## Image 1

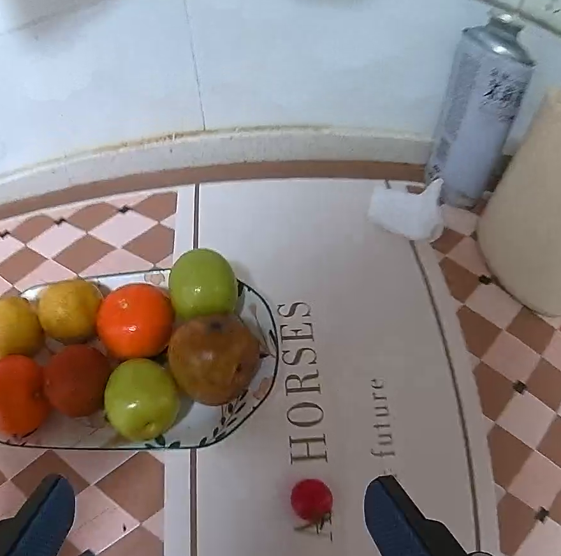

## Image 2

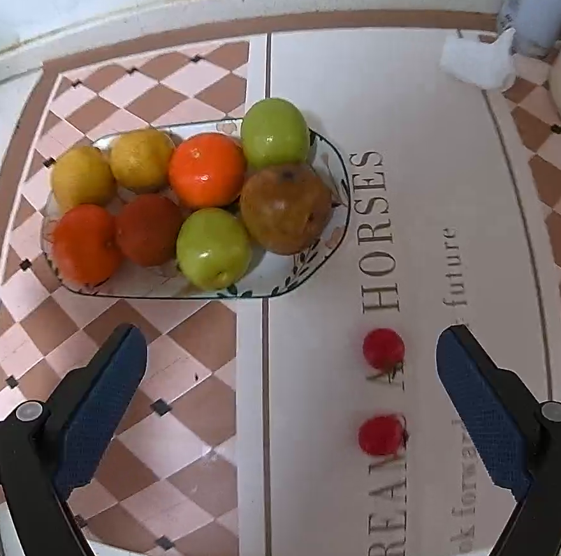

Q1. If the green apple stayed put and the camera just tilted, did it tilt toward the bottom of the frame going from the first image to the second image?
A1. yes

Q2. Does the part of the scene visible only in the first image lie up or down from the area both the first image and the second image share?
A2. up

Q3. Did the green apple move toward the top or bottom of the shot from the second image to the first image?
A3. bottom

